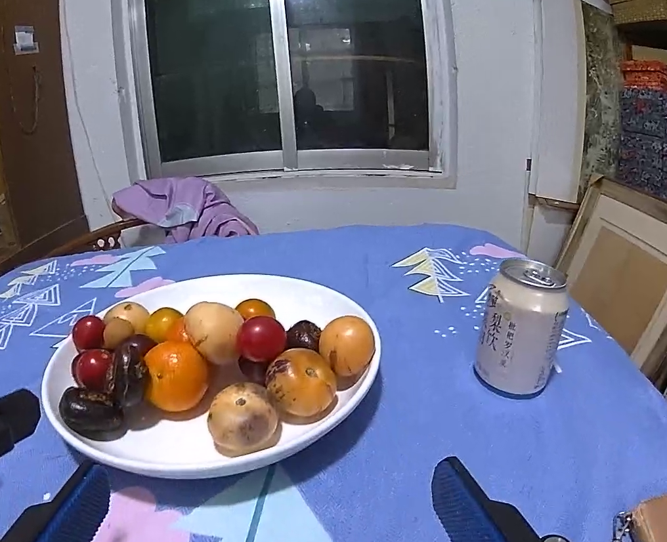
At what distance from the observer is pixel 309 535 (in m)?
0.173

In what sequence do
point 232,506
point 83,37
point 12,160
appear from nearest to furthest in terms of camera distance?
point 232,506, point 12,160, point 83,37

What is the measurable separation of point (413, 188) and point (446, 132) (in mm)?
257

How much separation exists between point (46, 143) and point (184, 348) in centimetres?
132.1

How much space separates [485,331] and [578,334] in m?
0.144

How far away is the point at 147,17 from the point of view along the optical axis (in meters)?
1.255

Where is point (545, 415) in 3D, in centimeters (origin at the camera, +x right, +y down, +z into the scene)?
(16.1, 9.7, 25.6)

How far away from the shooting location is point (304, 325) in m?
0.295

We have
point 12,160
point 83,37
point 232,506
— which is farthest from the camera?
point 83,37

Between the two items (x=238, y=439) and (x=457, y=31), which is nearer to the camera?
(x=238, y=439)

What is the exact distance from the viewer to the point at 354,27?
130.5 cm

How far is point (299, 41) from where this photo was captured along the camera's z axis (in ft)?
4.313

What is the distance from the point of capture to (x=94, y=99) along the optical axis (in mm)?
1219

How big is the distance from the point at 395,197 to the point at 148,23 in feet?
3.852

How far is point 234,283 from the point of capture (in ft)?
1.300

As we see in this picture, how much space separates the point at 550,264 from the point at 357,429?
1474 millimetres

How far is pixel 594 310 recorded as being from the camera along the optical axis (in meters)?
1.104

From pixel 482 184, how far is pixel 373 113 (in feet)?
1.513

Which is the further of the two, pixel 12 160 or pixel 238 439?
pixel 12 160

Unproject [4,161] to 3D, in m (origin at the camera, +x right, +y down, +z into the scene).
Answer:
(-0.949, -0.392, 0.890)

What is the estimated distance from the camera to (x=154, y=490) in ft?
0.632

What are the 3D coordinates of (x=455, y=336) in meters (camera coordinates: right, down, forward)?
(0.114, 0.056, 0.360)

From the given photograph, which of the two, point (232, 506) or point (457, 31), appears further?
point (457, 31)
